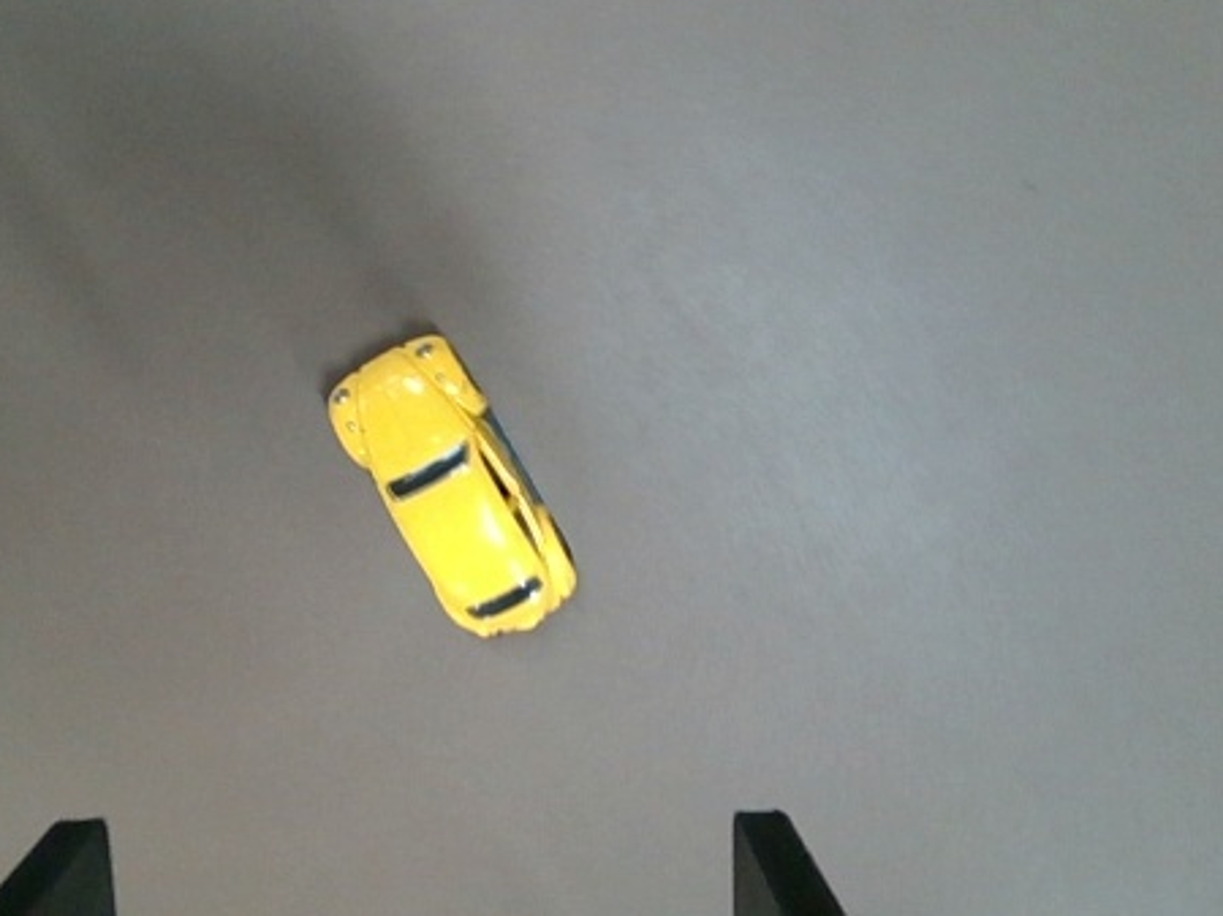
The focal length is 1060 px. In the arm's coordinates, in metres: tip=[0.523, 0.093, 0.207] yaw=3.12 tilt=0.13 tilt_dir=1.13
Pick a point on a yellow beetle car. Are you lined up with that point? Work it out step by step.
Yellow beetle car: pixel (414, 419)
Spot straight below the gripper: (483, 512)
Offset right in the image ≈ -0.022 m
Offset up in the image ≈ 0.029 m
Image right, in the arm's axes = (cos(yaw), sin(yaw)) = (cos(3.12), sin(3.12)) = (-1.000, 0.022)
Image up, in the arm's axes = (-sin(yaw), cos(yaw)) = (-0.022, -1.000)
Move = offset right × image right + offset up × image up = -0.022 × (-1.000, 0.022) + 0.029 × (-0.022, -1.000) = (0.021, -0.029) m
Goal = tip + move = (0.523, 0.093) + (0.021, -0.029) = (0.544, 0.064) m
Length of the move = √(0.021² + (-0.029)²) = 0.036 m
Lined up (within 0.02 m)? 0.036 ≥ 0.02, so no
